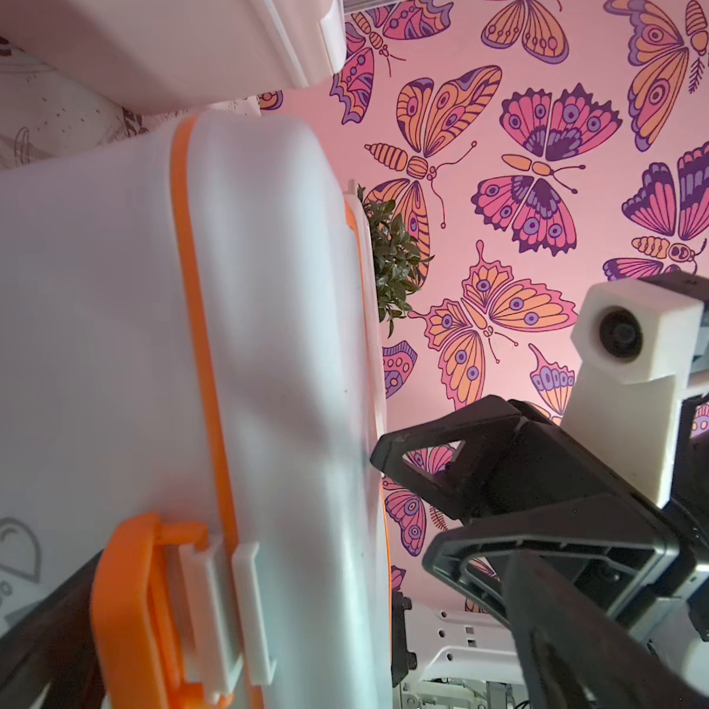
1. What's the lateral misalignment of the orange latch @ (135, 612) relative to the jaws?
Left by 3.2 centimeters.
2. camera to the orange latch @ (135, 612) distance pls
About 6.8 centimeters.
